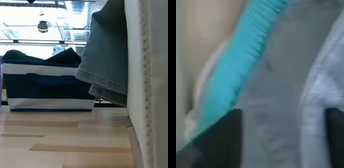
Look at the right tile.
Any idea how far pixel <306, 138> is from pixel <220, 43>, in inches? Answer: That's roughly 6.6 in.
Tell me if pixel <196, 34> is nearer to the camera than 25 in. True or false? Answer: True.
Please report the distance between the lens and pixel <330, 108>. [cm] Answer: That's 10.4 cm.
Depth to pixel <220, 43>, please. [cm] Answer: It's roughly 25.4 cm from the lens.
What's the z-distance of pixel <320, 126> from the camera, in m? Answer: Close to 0.106 m.
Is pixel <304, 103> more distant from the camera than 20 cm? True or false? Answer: False.
